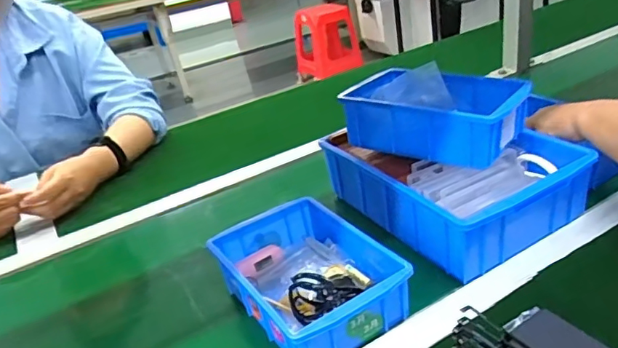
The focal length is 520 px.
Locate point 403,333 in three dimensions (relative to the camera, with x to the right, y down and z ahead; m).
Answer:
(0.087, 0.145, 0.454)

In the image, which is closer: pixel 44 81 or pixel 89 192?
pixel 89 192

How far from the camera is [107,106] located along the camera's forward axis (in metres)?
1.03

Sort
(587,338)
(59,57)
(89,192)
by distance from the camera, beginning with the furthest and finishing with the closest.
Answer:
(59,57) > (89,192) > (587,338)

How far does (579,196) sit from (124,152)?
729mm

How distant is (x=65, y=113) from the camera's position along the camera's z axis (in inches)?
41.24

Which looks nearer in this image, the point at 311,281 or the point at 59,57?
the point at 311,281

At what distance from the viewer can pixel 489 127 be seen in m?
0.53

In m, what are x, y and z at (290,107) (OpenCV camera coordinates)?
(-0.032, -0.130, 1.081)

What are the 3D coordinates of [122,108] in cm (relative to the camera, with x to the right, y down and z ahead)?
(-33.4, -11.3, 101.1)

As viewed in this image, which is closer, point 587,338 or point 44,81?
point 587,338

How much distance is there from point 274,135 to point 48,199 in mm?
370

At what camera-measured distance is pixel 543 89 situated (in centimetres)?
114.6

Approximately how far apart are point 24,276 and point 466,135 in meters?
0.59

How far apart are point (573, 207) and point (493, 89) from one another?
0.17 metres

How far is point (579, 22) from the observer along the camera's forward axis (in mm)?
1238

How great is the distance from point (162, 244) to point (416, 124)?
401mm

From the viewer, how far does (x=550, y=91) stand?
3.711 feet

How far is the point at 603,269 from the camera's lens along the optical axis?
19.77 inches

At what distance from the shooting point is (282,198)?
79.9 cm

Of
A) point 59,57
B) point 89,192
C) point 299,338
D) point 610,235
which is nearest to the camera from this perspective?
point 299,338

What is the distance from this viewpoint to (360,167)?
2.091 feet

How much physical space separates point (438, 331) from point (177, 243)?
0.45 meters
